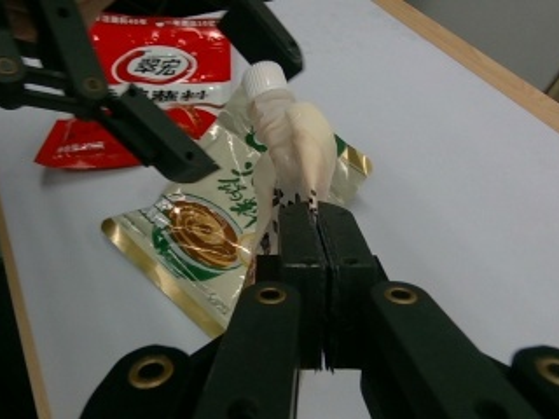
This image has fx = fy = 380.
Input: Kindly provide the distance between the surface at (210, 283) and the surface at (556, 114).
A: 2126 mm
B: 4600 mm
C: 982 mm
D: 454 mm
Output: D
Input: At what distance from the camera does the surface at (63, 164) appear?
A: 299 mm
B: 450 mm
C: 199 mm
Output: A
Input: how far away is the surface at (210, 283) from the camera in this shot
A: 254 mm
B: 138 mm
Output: A
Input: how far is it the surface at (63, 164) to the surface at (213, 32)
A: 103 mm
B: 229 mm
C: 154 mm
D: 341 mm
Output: B
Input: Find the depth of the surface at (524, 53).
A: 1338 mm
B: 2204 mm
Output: A
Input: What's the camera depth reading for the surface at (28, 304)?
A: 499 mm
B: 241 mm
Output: B
